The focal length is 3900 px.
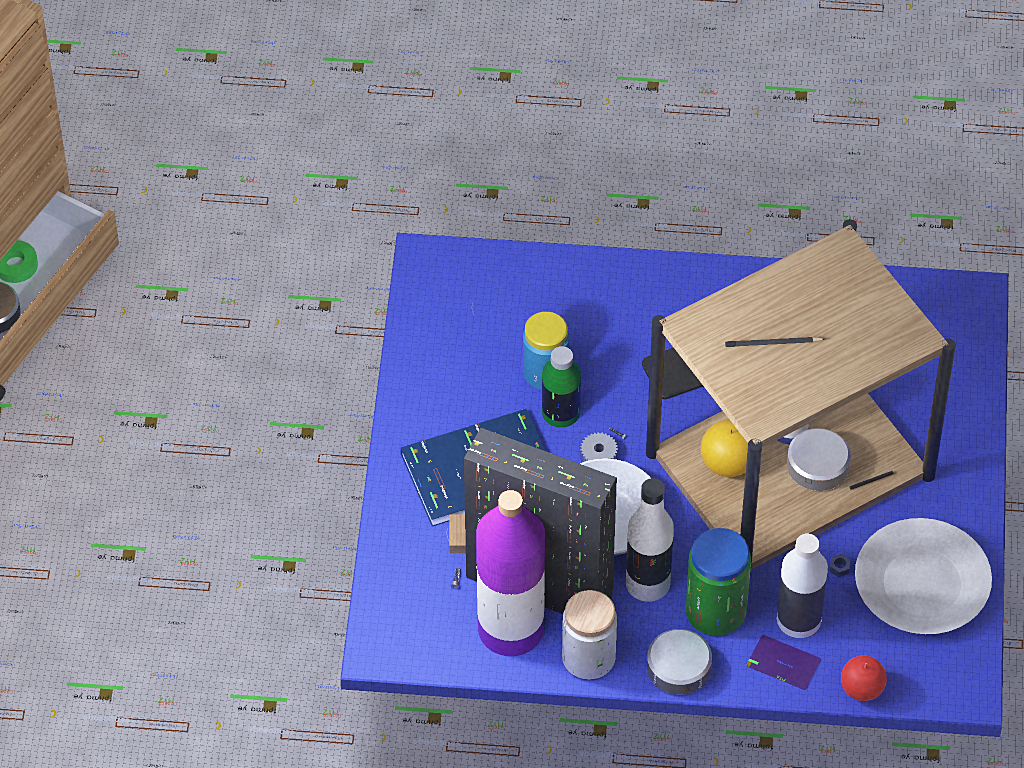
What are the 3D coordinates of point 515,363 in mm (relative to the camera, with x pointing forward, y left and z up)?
(5430, -5, 29)

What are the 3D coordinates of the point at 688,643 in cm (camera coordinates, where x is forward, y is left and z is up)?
(513.0, -23.2, -34.1)

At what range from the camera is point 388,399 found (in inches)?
212.41

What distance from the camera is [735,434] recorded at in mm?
5254

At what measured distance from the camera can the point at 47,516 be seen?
601.2 cm

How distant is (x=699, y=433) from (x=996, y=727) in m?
0.59

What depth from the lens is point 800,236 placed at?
248.71 inches

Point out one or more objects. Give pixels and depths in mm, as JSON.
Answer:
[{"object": "jar", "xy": [589, 634], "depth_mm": 5044}]

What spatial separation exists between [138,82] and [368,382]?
72.7 centimetres

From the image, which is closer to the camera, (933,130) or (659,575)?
(659,575)

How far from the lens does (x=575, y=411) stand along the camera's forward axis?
5.35 metres

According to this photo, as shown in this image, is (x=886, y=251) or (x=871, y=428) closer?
(x=871, y=428)

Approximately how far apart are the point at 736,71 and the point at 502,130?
410 mm

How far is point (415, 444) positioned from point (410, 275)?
0.30 metres

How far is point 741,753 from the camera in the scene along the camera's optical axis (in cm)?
577.2

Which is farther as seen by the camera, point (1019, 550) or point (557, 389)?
point (1019, 550)

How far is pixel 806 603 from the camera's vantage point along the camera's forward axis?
5.10m

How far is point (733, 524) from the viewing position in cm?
525.7
